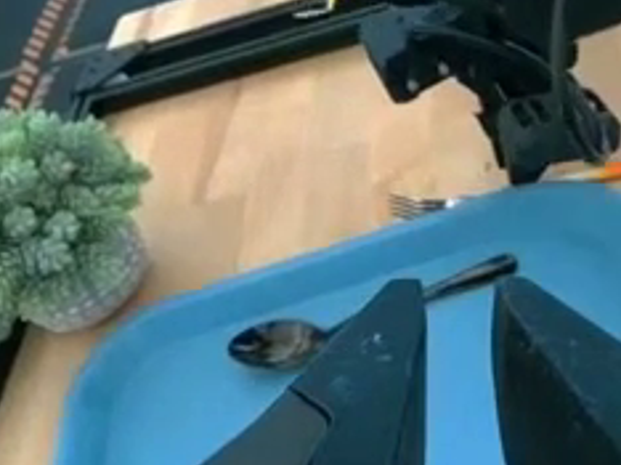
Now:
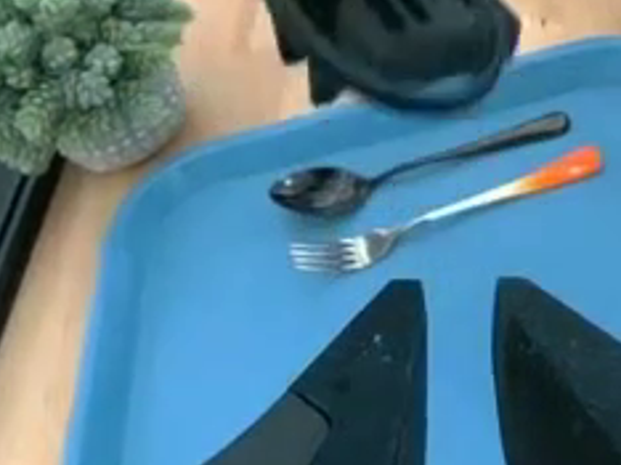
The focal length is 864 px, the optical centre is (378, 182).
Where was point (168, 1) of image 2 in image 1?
[126, 164]
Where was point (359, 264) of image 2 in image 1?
hidden
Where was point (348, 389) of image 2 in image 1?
on the gripper
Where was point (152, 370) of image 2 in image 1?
out of view
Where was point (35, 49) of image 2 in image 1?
out of view
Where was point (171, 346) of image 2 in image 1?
out of view
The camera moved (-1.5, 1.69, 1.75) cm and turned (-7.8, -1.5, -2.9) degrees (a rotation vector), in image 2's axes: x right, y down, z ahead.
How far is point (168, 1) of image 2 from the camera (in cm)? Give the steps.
Same point in image 1: (126, 164)
Lens distortion: small
Without the rotation = (126, 164) rotated by (7.8, 1.5, 2.9) degrees = (151, 34)
Disparity in y = 34 - 1 = 33 px
Pixels from centre = 34 - 182 = -148 px
Depth = (focal length * move down - pixels from centre * move ahead) / disparity = (864 * 1.69 - (-148) * 1.75) / 33 = (1460.16 - (-259)) / 33 = 1719.16 / 33 = 52.1 cm
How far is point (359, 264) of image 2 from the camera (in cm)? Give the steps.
Same point in image 1: hidden, so can't triangulate
Depth: about 45.7 cm
